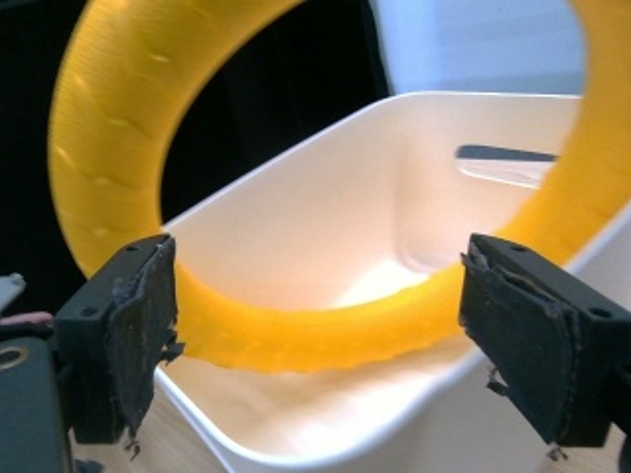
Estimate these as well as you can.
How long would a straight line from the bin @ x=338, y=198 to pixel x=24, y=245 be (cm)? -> 110.9
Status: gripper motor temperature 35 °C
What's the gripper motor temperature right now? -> The gripper motor temperature is 35 °C.
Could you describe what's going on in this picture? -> A thick yellow ring is seen up close between two dark gripper jaws, in front of an open white bin. The jaws look worn, with frayed bits hanging off them. Behind the bin, the background is dark on the left and pale bluish on the right.
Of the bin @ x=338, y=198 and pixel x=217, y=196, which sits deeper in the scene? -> bin @ x=338, y=198
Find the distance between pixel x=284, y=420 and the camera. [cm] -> 30.1
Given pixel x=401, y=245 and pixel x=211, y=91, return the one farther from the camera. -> pixel x=211, y=91
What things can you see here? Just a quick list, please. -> Yellow ring, white bin, dark gripper jaws
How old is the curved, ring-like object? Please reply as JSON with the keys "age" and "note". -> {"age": null, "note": "I can't tell its age from a photo."}
